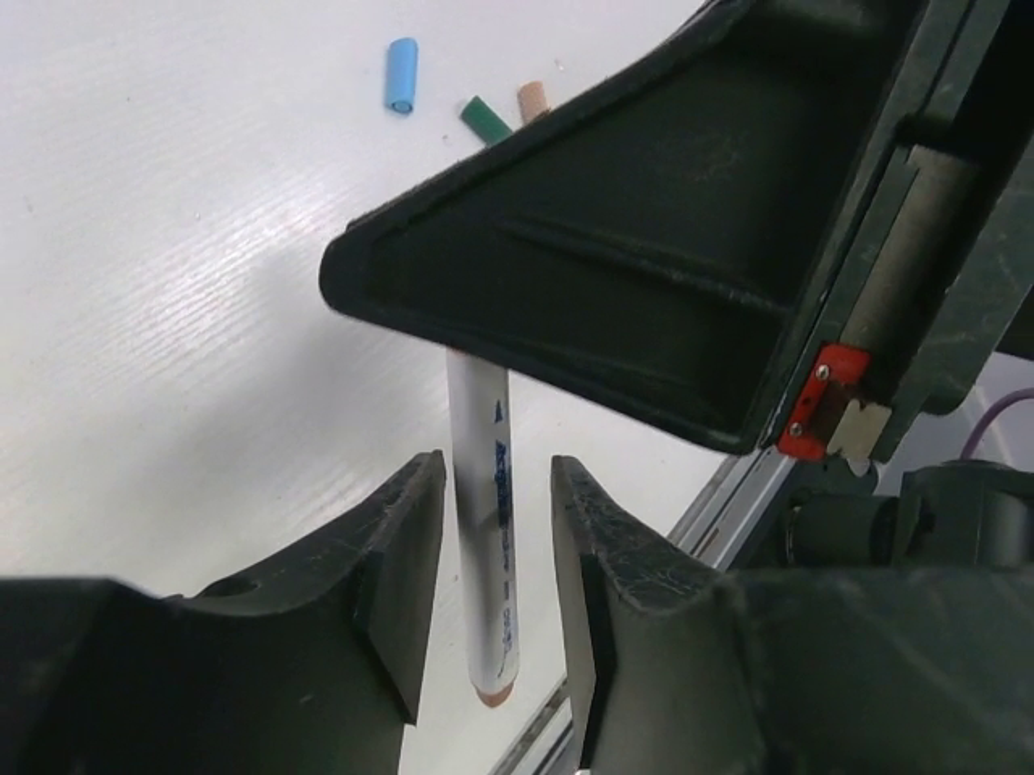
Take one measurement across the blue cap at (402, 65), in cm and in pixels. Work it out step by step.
Physical span ≈ 3.2 cm
Opposite edges: (399, 112), (404, 39)
Span in the image = sqrt((404 - 399)^2 + (112 - 39)^2) = 73 px
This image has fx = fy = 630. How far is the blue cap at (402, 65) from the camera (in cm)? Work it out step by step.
Depth = focal length * physical span / span in the image = 630 * 3.2 / 73 = 27.6 cm
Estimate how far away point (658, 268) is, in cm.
10.0
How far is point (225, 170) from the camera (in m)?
0.241
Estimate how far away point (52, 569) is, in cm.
20.1
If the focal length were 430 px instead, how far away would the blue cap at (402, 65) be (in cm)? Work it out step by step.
Depth = focal length * physical span / span in the image = 430 * 3.2 / 73 = 18.8 cm
